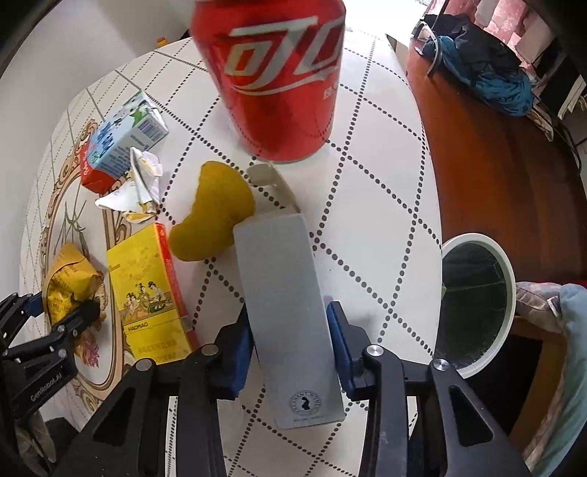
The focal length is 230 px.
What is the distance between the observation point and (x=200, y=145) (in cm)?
14.0

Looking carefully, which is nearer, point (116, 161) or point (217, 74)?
point (217, 74)

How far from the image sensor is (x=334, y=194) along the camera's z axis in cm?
13.1

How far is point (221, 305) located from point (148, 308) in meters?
0.051

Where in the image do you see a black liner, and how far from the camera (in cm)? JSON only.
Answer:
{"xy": [473, 304], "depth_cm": 36.6}

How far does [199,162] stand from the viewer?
0.138 meters

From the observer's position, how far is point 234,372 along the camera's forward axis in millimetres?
70

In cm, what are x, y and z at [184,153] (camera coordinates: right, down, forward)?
(-7.9, -7.0, 14.1)

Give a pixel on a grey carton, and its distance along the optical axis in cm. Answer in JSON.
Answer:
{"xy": [290, 308], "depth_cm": 9.2}

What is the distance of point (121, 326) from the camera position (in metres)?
0.127

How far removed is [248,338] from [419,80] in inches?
41.23

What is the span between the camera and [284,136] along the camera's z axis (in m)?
0.110

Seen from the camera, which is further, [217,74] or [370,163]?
[370,163]

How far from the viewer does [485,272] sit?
1.071 ft

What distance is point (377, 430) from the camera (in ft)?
0.138

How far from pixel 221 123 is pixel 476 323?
1.766 ft

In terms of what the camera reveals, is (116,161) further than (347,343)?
Yes

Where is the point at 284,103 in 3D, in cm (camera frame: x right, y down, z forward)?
(-0.4, -6.3, 8.4)

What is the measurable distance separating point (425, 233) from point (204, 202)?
0.427 feet
